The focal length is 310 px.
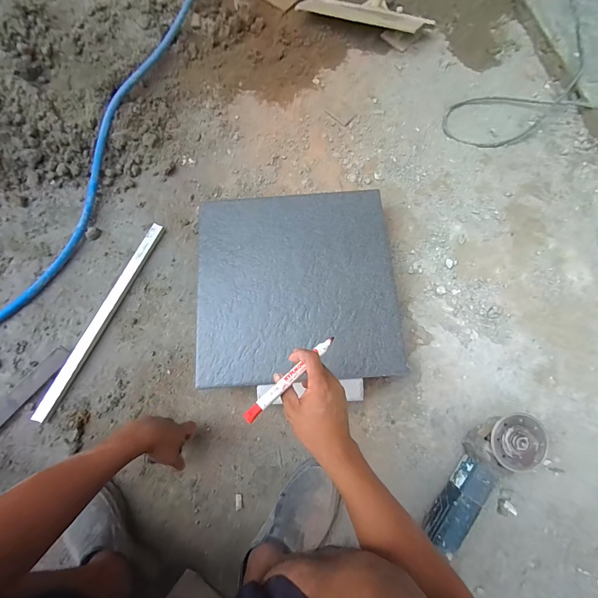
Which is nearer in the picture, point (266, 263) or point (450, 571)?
point (450, 571)

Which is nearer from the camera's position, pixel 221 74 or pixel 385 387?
pixel 385 387

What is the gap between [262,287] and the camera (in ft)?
2.073

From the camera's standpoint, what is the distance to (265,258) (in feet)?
2.141

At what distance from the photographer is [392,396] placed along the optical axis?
25.60 inches

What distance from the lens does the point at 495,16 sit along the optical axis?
965mm

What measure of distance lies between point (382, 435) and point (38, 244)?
3.036 ft

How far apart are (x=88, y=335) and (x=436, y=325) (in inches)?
29.92

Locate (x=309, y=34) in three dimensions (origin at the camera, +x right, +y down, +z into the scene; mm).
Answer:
(31, -808, 953)

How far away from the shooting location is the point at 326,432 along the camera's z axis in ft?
1.233

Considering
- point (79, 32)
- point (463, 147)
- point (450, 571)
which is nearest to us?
point (450, 571)

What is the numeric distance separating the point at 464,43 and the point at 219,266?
1013 millimetres

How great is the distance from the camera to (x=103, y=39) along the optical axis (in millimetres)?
877

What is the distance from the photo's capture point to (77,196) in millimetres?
831

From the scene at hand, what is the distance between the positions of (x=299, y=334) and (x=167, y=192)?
1.752 ft

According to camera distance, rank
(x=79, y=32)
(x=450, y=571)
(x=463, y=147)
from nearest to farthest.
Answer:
(x=450, y=571), (x=463, y=147), (x=79, y=32)

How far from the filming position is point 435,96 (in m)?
0.868

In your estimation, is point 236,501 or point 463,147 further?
point 463,147

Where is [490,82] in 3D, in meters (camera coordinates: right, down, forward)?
(0.547, -0.617, 0.889)

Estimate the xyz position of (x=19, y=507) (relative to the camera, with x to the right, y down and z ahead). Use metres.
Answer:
(-0.296, 0.222, 0.331)

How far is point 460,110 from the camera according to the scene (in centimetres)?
84.3

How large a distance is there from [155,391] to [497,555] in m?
0.732

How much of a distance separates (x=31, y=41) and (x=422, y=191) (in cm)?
112.1
